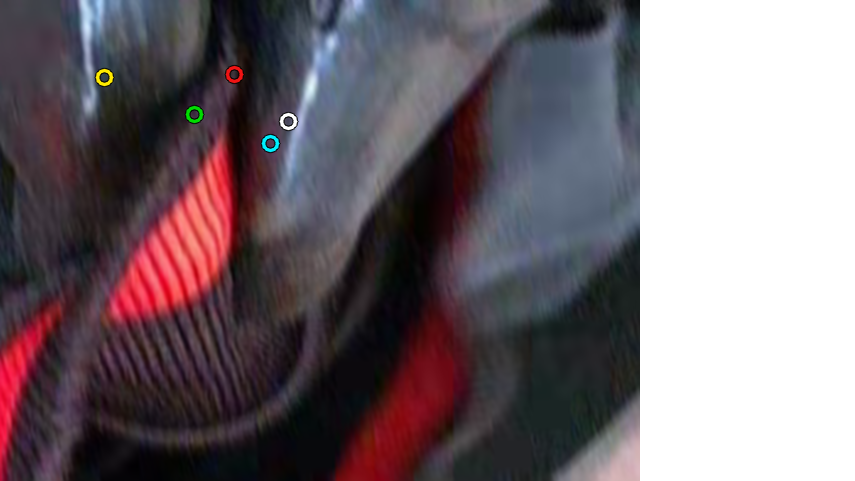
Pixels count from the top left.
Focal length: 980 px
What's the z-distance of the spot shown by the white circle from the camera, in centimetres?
approximately 6.5 cm
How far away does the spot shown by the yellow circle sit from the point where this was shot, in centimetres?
approximately 5.9 cm
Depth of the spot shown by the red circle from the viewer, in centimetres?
approximately 6.3 cm
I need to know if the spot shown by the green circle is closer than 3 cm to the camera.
no
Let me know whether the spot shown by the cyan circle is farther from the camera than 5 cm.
yes
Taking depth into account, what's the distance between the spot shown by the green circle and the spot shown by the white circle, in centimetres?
approximately 0.6 cm
